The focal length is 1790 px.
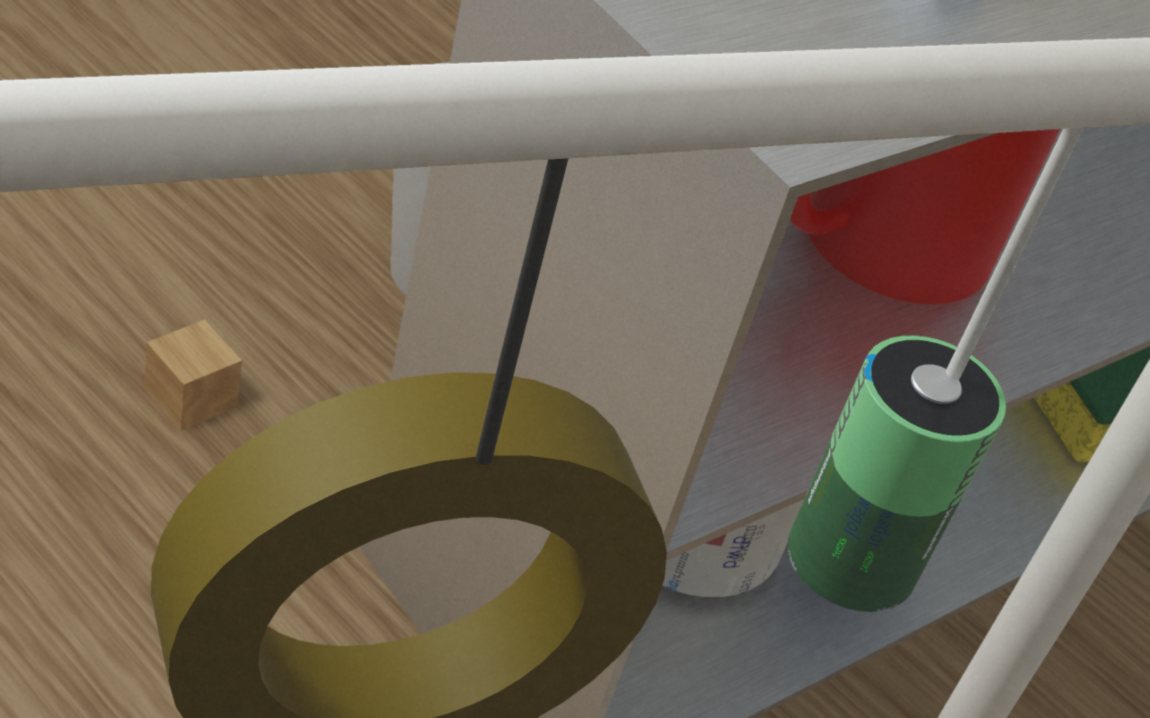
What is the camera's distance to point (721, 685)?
2.572 feet

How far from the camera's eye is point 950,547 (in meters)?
0.87

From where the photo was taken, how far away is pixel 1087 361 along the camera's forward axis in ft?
2.41

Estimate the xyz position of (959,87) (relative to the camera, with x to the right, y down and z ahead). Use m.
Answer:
(0.070, -0.049, 0.326)

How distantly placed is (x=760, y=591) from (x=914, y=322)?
16.5cm

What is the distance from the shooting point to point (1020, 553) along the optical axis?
879mm

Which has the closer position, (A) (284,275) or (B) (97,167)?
(B) (97,167)

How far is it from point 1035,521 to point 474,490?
584mm

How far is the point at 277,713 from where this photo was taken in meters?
0.41

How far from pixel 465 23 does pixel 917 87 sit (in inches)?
12.21

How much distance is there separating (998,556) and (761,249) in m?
0.41

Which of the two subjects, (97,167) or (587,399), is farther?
(587,399)

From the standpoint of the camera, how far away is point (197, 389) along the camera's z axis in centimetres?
82.0

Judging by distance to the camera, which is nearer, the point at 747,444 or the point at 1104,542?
the point at 1104,542

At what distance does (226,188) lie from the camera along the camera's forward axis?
96.2cm

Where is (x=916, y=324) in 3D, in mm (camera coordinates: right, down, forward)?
(139, -14, 729)

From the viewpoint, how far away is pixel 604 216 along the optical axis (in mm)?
576
